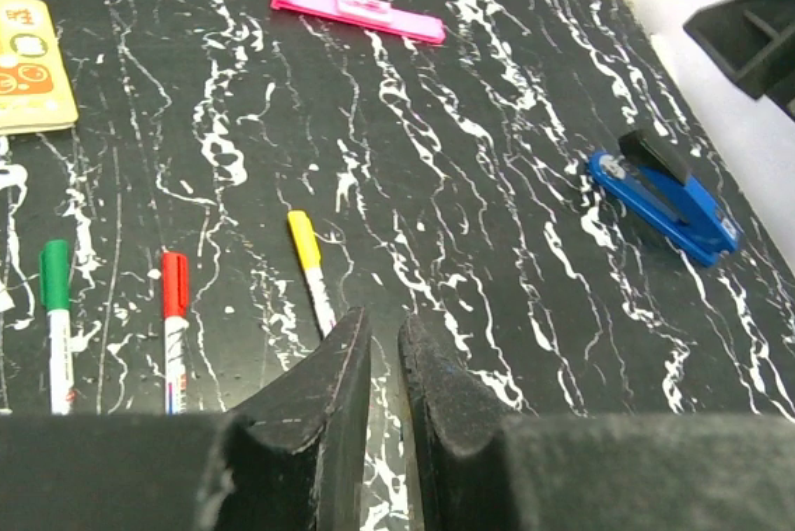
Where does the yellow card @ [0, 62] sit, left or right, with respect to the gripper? Going by the photo, left.
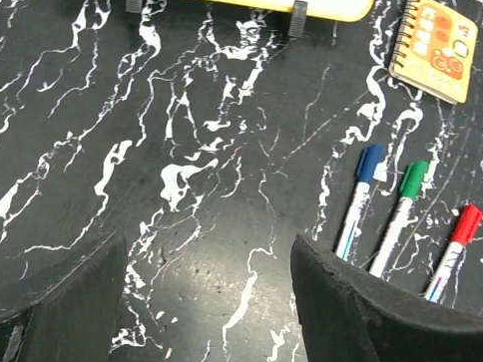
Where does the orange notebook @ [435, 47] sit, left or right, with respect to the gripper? Going by the photo, right.
